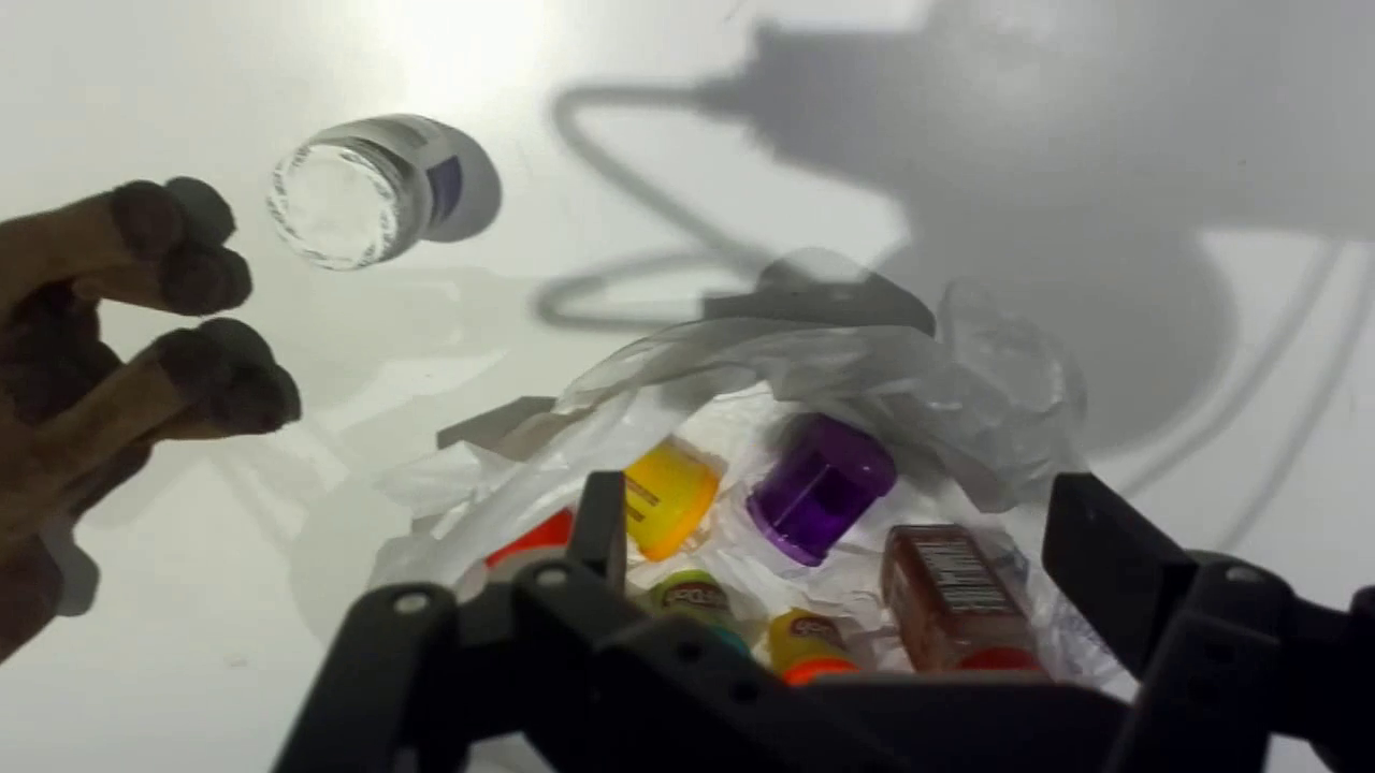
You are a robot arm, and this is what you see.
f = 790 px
Exceeds 1.2 inches in width: the purple container?
Yes.
Can you tell how far the purple container is from the camera? Roughly is fine.
14 inches.
